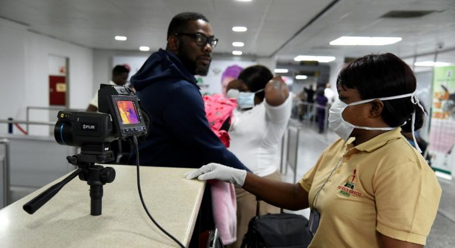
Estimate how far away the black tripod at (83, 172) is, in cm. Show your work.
Opposite edges: (22, 205), (102, 205)
Actual size ≈ 20.7 cm
Size in the image = 102 - 22 = 80 px
Focal length ≈ 320 px
Depth = focal length * actual size / size in the image = 320 * 20.7 / 80 = 82.8 cm
